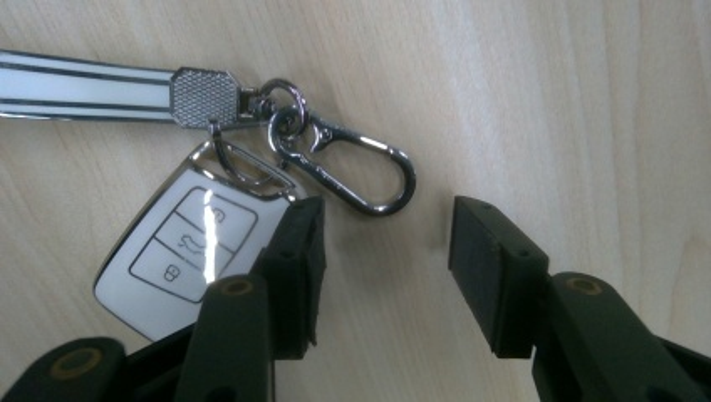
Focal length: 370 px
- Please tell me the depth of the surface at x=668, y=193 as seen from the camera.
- About 11.8 cm from the camera.
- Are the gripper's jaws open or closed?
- The gripper's jaws are open, with a gap between them.
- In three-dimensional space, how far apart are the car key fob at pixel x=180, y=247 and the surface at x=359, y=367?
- Best guess: 7.8 cm.
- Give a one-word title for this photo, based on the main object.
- Keychain
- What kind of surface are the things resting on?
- A light wood-grain surface
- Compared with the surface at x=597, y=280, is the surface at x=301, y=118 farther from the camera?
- Yes.
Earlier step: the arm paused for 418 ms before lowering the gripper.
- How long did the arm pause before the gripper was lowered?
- The arm paused for 418 ms.
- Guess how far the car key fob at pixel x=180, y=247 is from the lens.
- Depth: 11.7 cm.
